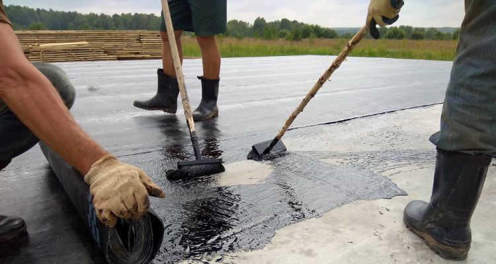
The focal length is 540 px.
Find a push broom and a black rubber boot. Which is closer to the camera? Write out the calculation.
Push broom: pixel (277, 142), depth ~ 308.2 cm
Black rubber boot: pixel (163, 95), depth ~ 389.6 cm
Depths: 308.2 < 389.6
Closer: push broom
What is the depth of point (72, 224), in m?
2.31
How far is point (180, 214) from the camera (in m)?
2.39
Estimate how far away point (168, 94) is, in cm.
388.5
